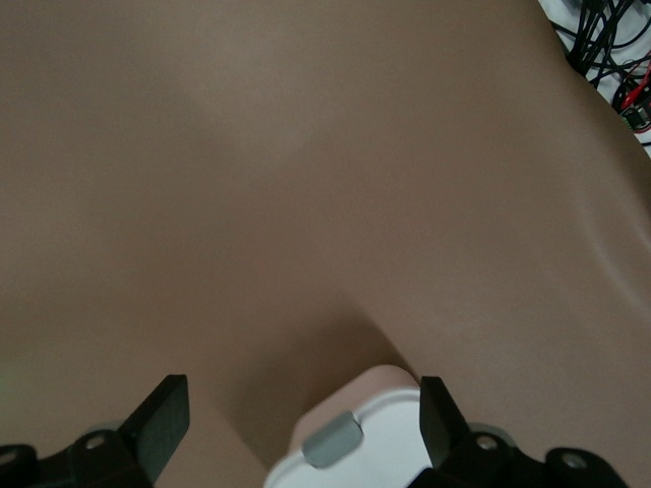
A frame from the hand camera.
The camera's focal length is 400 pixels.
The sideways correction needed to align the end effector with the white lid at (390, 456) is 7.4 cm to the right.
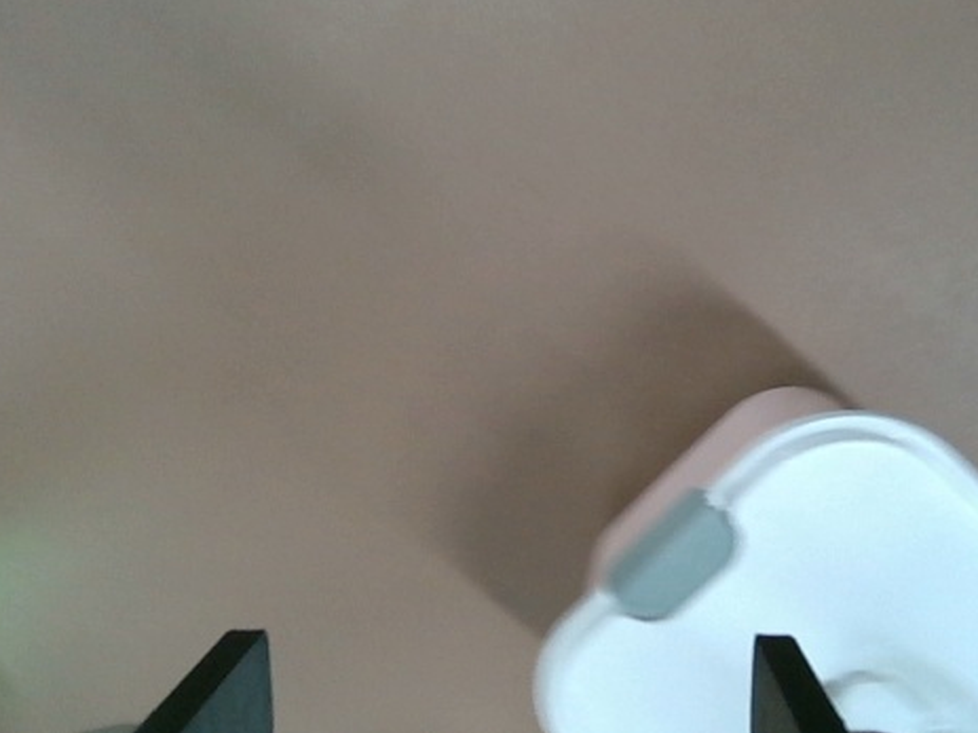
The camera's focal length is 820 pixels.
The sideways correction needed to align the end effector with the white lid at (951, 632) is 19.0 cm to the right.
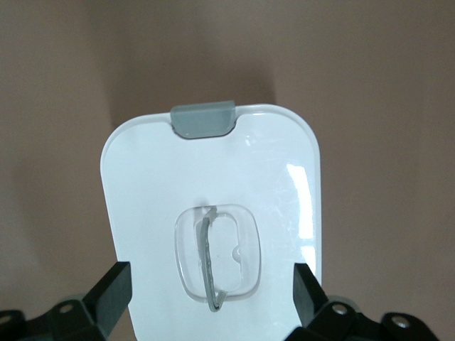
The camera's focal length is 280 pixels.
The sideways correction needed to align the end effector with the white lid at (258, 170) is 4.0 cm to the right.
